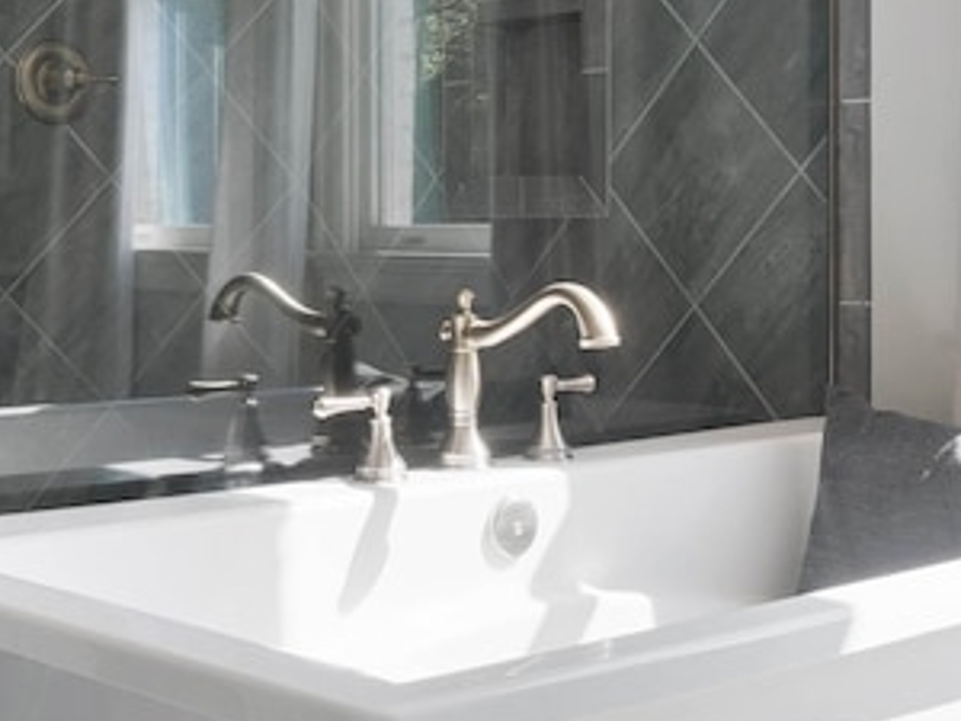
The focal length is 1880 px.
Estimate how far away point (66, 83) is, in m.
2.25
